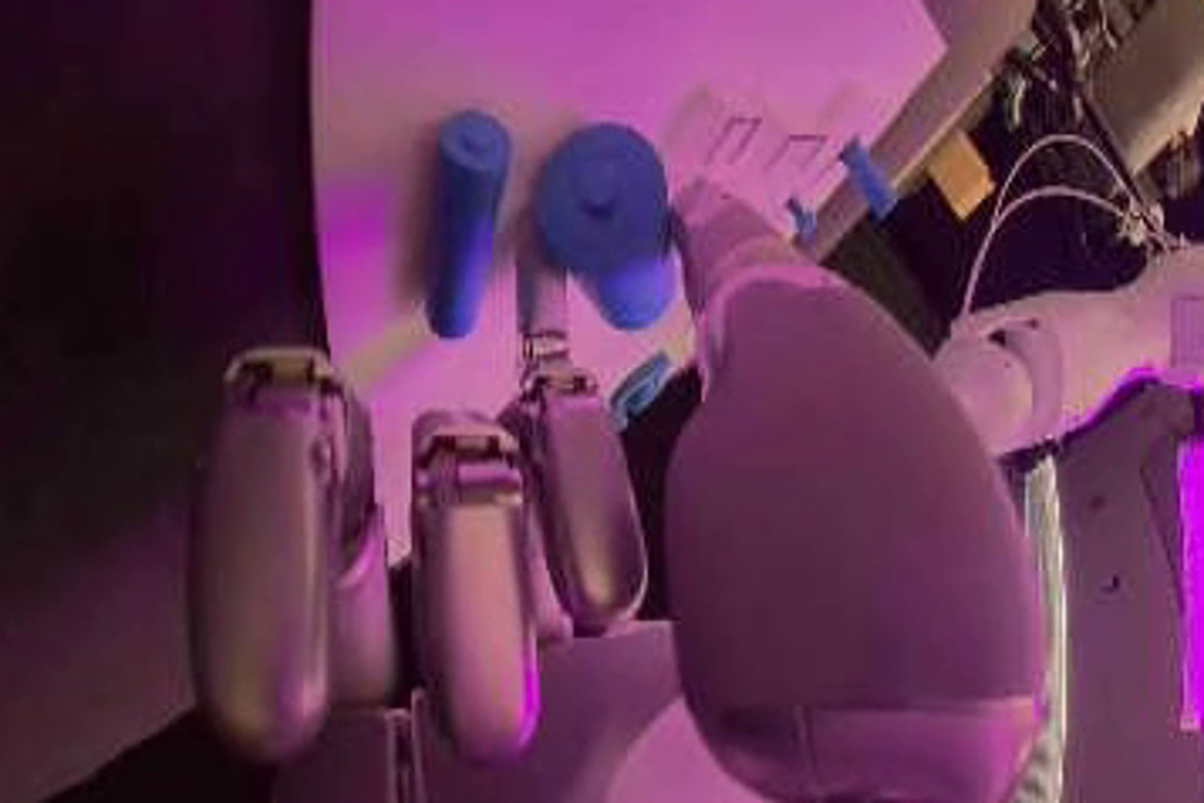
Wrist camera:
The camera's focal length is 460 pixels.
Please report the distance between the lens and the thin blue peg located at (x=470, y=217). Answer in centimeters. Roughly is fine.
8 cm
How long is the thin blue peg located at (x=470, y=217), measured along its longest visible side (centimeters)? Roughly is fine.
5 cm
